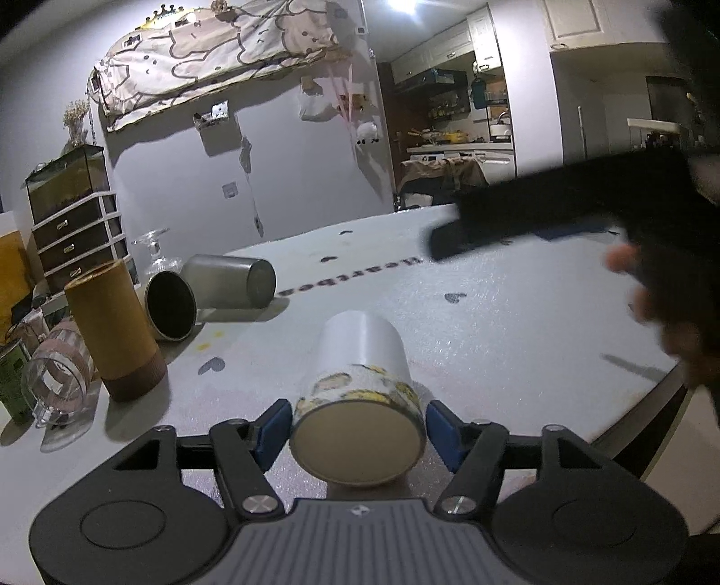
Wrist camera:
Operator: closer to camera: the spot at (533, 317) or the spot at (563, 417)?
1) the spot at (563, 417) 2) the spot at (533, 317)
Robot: 1
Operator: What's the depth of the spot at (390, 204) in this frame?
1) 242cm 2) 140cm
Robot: 2
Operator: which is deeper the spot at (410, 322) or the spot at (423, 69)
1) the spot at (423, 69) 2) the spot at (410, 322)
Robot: 1
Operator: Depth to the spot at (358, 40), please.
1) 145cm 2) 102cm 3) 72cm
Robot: 2
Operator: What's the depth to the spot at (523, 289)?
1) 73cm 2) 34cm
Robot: 2
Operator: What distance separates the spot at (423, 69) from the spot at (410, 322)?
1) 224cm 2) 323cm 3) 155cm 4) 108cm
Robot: 2
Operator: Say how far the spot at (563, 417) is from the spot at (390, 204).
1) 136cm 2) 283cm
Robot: 1
